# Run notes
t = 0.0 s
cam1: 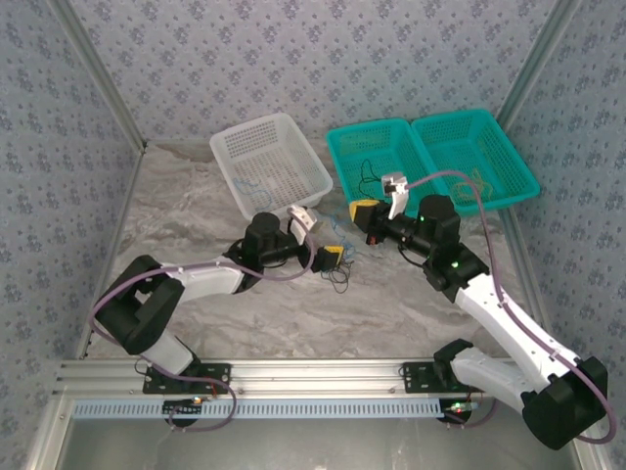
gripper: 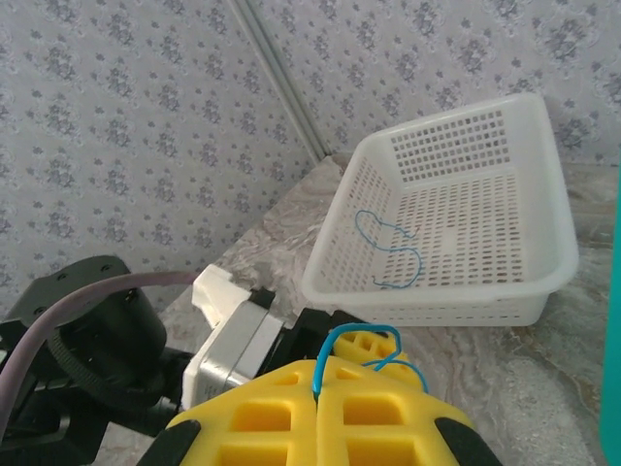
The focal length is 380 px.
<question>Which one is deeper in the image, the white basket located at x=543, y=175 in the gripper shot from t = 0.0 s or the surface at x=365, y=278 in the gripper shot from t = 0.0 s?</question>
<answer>surface at x=365, y=278 in the gripper shot from t = 0.0 s</answer>
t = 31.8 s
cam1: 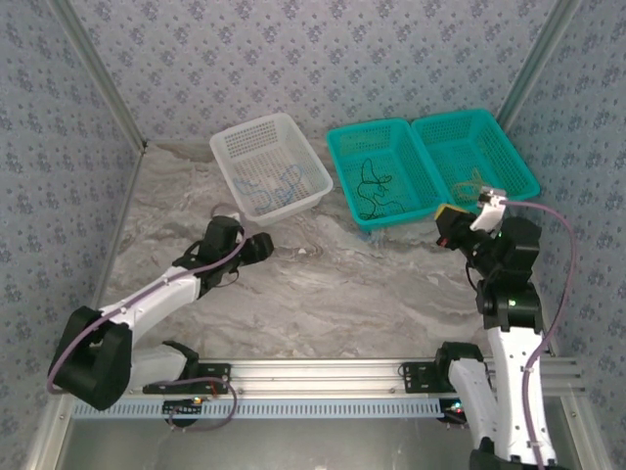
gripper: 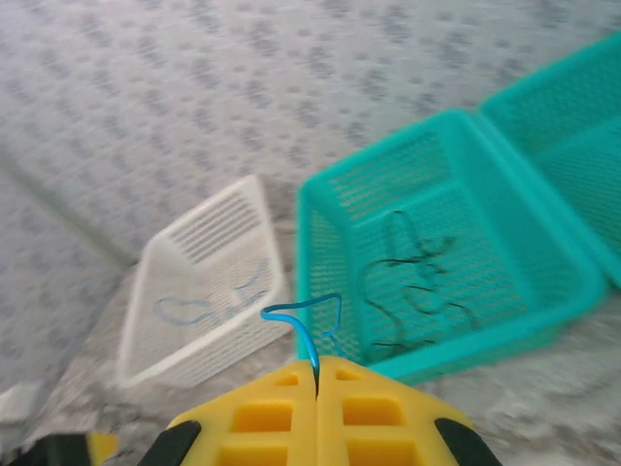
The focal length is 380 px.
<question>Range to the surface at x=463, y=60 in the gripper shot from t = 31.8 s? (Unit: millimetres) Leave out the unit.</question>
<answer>513</answer>
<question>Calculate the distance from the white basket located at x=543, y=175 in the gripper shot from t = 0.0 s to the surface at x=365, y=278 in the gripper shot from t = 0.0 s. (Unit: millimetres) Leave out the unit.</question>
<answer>239</answer>
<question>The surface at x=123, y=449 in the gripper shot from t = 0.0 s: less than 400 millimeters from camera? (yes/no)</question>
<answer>no</answer>
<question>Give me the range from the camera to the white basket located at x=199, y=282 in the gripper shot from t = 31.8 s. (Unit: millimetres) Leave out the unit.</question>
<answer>739</answer>
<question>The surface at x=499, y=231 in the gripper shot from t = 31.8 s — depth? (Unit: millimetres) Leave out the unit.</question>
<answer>457</answer>
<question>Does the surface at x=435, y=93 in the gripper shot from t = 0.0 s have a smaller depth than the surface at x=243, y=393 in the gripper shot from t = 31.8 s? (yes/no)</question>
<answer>no</answer>
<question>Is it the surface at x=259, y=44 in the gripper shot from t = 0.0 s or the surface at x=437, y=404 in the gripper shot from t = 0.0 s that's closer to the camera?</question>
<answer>surface at x=437, y=404 in the gripper shot from t = 0.0 s</answer>
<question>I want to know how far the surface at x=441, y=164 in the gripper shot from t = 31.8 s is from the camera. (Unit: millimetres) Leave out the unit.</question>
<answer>557</answer>
